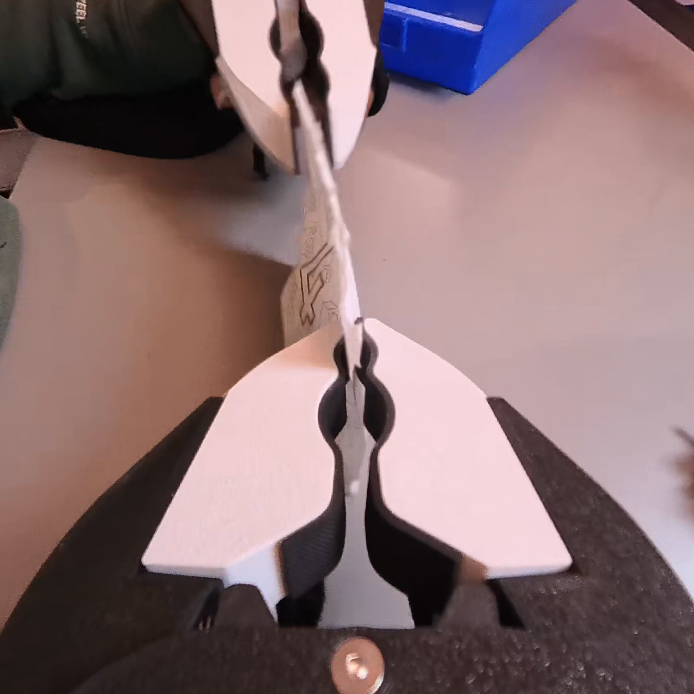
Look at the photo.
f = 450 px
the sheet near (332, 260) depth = 13 cm.
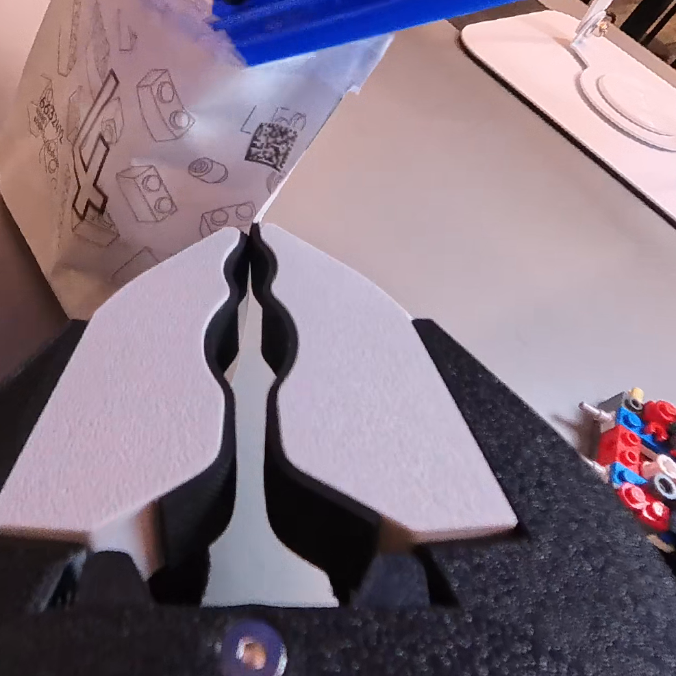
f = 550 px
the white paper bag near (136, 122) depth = 12 cm.
